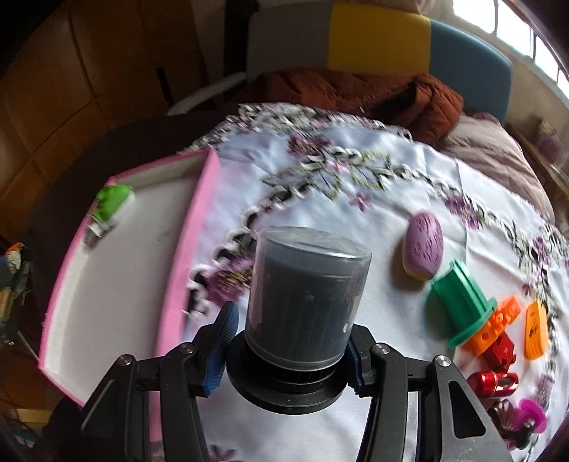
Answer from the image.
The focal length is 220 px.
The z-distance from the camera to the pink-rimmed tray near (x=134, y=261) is 195 millimetres.
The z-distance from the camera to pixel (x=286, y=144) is 292 millimetres.
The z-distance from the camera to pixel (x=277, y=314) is 74 millimetres.
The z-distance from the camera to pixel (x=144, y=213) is 234 millimetres.
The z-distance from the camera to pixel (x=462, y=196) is 222 millimetres.
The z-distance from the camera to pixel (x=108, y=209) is 214 millimetres.
